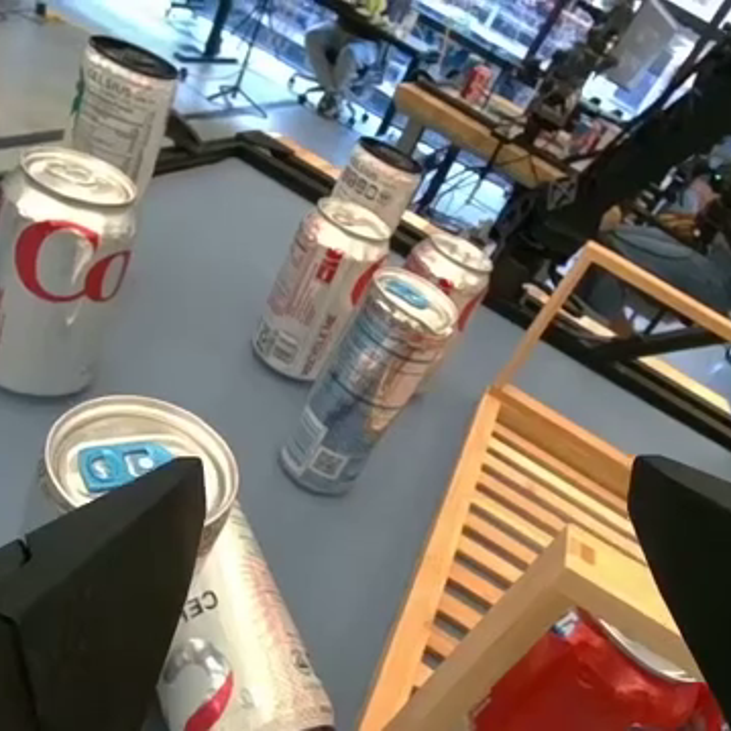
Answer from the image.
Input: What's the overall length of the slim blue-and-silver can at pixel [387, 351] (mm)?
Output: Approximately 139mm.
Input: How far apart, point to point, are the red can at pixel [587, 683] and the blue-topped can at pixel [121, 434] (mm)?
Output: Best guess: 178mm.
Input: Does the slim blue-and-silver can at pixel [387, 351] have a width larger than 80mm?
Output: no
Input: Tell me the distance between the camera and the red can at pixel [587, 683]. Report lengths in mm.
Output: Its depth is about 228mm.
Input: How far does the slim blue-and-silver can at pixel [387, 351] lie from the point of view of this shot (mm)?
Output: 346mm, roughly.
